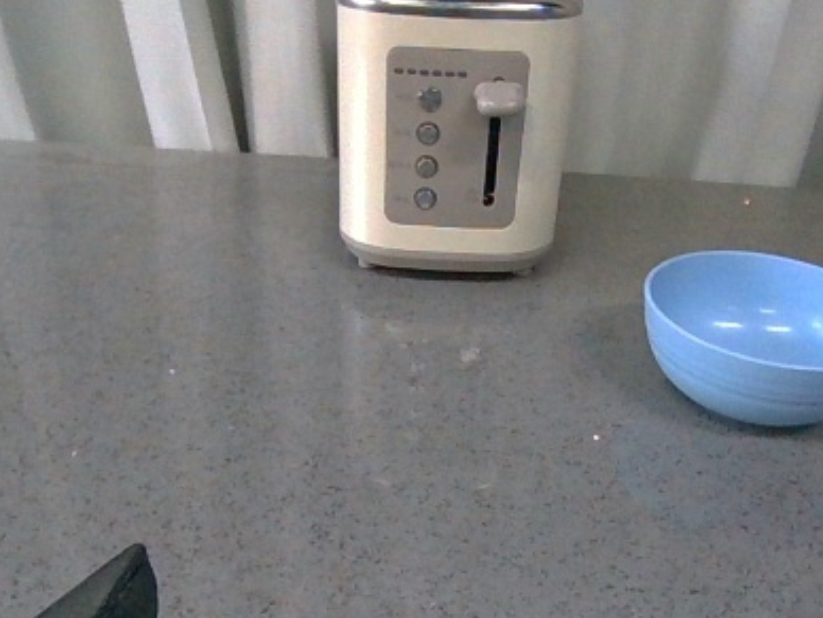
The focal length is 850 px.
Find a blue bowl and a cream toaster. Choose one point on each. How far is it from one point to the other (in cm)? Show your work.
Blue bowl: pixel (768, 338), depth ≈ 50.6 cm
Cream toaster: pixel (457, 45), depth ≈ 49.4 cm
Offset in the image plane ≈ 25.3 cm
Depth offset = 50.6 − 49.4 = 1.2 cm
Total distance = √(offset in the image plane² + depth offset²) = √(25.3² + 1.2²) = 25.3 cm
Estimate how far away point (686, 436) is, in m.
0.437
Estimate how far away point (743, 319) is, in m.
0.512
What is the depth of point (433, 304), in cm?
55.7
